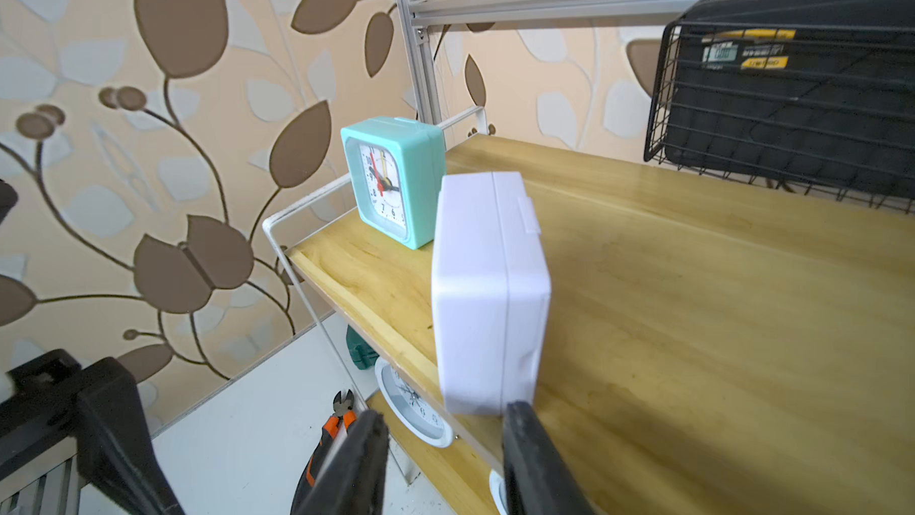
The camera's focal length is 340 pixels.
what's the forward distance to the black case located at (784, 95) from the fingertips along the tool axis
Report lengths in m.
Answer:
about 0.13 meters
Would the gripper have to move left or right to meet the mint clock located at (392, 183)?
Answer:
left
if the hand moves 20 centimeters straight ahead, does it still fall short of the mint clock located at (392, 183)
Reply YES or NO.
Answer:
NO
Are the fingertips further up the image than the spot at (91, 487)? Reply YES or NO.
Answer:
YES
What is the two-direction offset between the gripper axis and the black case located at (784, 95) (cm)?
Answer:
right by 18 centimeters and up by 7 centimeters
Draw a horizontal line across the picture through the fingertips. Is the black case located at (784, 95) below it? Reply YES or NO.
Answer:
NO
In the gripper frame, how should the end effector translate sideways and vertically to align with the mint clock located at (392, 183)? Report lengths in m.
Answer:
left by 0.03 meters and up by 0.03 meters
